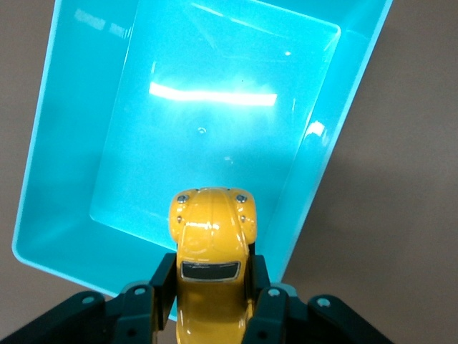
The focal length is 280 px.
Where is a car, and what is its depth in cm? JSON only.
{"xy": [211, 236], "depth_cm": 14.1}
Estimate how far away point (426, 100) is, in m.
0.289
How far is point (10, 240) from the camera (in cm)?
37.5
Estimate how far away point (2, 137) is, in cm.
35.2
